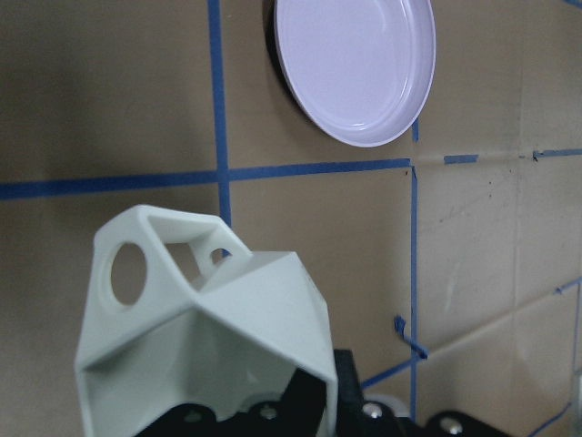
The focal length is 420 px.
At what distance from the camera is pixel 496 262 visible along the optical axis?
23.87 inches

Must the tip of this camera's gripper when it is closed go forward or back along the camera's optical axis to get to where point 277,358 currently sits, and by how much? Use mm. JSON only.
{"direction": "forward", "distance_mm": 47}

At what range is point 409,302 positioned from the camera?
1.627 feet

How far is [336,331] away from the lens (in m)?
0.429

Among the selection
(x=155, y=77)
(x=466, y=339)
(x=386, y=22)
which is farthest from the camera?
(x=466, y=339)

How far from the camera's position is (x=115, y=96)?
0.929 feet

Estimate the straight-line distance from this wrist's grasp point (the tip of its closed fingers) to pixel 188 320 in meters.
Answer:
0.071

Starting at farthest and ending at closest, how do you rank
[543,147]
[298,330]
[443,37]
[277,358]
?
[543,147] > [443,37] > [277,358] > [298,330]

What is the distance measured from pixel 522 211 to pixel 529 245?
0.064 m

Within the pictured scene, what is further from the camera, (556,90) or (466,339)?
(556,90)

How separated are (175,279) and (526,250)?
0.656m

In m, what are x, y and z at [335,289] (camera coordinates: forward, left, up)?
(0.422, -0.040, -0.071)

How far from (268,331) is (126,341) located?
0.165 feet

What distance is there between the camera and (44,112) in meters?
0.259

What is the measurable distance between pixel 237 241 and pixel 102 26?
0.174 m

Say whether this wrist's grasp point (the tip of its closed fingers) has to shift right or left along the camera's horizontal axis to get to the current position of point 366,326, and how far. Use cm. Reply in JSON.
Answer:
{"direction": "right", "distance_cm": 6.5}

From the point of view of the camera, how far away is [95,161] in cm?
28.0

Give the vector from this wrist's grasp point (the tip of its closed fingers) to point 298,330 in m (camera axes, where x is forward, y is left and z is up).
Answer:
(0.011, 0.010, 0.012)

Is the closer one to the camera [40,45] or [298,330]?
[298,330]

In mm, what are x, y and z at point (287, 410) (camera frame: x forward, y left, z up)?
(113, 2, -51)

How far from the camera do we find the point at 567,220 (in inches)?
29.24

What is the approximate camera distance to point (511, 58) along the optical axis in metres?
0.575

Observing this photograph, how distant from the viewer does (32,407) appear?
270 millimetres

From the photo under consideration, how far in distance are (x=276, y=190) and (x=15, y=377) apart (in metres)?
0.228

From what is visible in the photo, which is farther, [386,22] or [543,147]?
[543,147]

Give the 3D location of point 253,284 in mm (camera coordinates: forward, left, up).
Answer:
(173, 17, -27)

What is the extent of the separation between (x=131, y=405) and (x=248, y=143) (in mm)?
229
